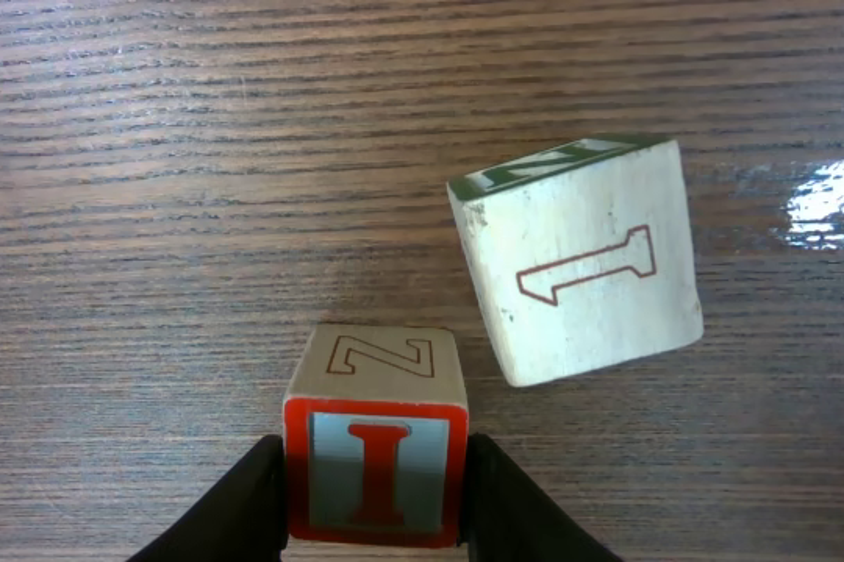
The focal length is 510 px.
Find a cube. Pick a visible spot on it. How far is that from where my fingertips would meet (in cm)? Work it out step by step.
Where the fingertips would meet: pixel (375, 461), depth: about 9.5 cm
Cube: pixel (571, 216), depth: about 6.8 cm
Ahead = object depth - fingertip depth = 6.8 - 9.5 = -2.7 cm
Right of the fingertips: about 2.7 cm
Down from the fingertips: about -4.3 cm
Total distance = sqrt(ahead^2 + right^2 + down^2) = sqrt((-2.7)^2 + 2.7^2 + (-4.3)^2) = 5.8 cm
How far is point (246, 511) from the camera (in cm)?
6.8
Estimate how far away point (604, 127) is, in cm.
9.3
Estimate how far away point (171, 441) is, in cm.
12.1
